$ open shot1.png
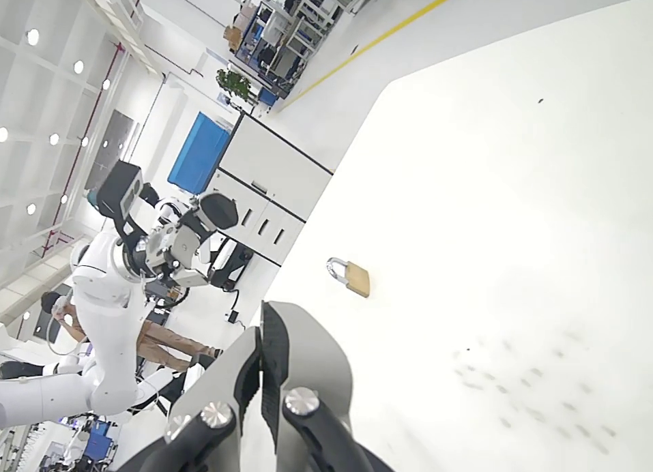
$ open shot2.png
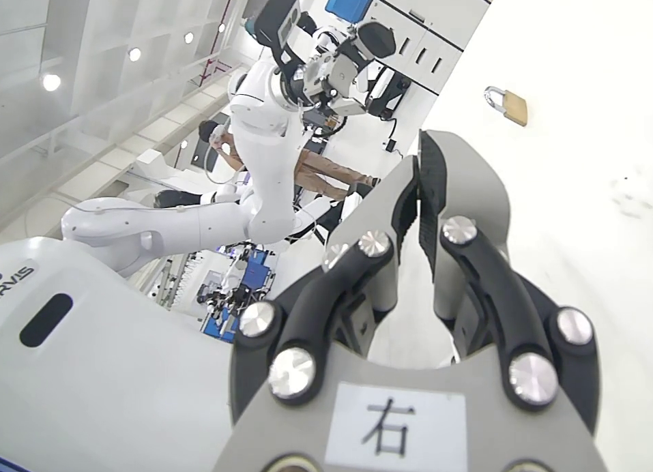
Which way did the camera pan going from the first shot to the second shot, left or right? left
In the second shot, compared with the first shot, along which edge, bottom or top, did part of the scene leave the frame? top
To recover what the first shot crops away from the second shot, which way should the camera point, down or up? down
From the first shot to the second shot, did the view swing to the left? yes
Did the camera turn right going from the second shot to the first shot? yes
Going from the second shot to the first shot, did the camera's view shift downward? no
